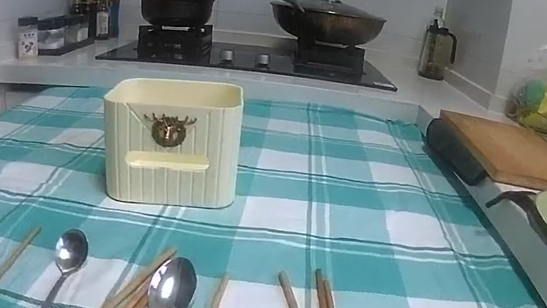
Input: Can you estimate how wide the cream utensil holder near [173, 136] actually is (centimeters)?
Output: 15.4
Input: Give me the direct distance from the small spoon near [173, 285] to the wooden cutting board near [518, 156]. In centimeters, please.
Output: 54.9
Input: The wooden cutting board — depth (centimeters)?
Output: 59.3
